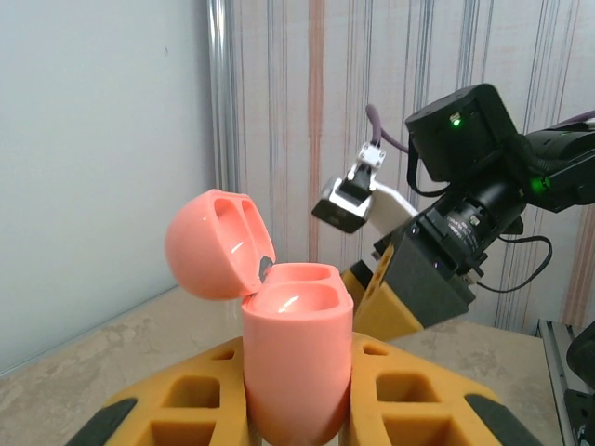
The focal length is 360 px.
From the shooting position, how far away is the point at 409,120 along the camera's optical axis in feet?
0.993

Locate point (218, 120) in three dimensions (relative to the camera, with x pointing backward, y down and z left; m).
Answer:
(-0.909, -0.252, 0.188)

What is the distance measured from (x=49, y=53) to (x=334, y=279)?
742 millimetres

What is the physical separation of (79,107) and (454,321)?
80.5 cm

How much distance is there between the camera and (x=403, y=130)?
2.391ft

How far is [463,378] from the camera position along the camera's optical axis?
6.6 cm

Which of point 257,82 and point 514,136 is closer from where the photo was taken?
point 514,136

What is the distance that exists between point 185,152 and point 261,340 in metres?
0.910

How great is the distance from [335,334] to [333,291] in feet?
0.034

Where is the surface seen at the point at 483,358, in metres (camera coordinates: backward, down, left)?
(-0.569, 0.218, -0.301)

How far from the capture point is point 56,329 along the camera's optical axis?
687 millimetres

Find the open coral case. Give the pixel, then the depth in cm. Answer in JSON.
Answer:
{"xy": [297, 357], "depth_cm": 5.9}

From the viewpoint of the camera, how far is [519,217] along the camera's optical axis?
1.022 feet

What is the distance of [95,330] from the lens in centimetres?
66.3

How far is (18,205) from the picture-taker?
602mm

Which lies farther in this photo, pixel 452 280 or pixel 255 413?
pixel 452 280

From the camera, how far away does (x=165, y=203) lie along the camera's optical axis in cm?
87.5

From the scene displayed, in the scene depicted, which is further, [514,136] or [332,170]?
[332,170]
